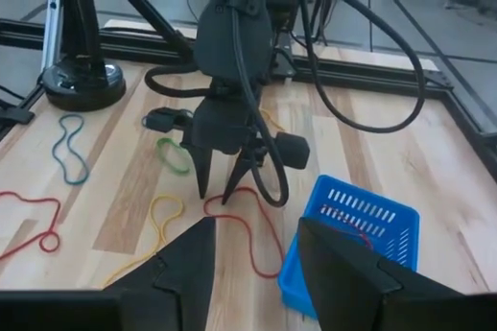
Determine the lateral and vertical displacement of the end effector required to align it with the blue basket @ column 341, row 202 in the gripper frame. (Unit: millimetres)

Right 121 mm, down 104 mm

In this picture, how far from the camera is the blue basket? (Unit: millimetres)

Around 367 mm

